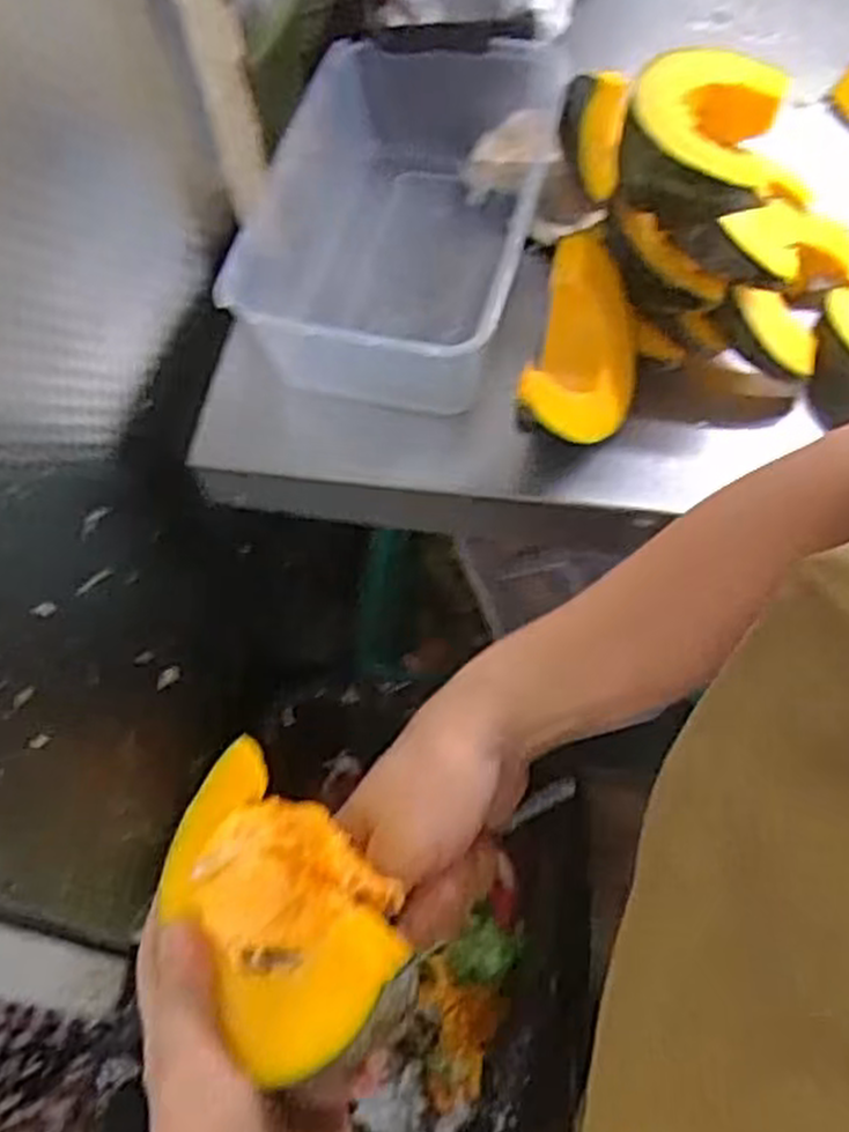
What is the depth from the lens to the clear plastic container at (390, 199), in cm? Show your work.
Edge pixels: (445, 28), (326, 395)
Real size parallel to the image plane: about 24.6 cm
Apparent size = sqrt((445 - 326)^2 + (395 - 28)^2) = 386 px
Focal length: about 920 px
Distance = focal length * real size / apparent size = 920 * 24.6 / 386 = 58.6 cm
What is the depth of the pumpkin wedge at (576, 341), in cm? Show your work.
Edge pixels: (600, 231), (543, 432)
Real size parallel to the image plane: about 12.0 cm
Apparent size = sqrt((600 - 543)^2 + (432 - 231)^2) = 209 px
Distance = focal length * real size / apparent size = 920 * 12.0 / 209 = 52.8 cm
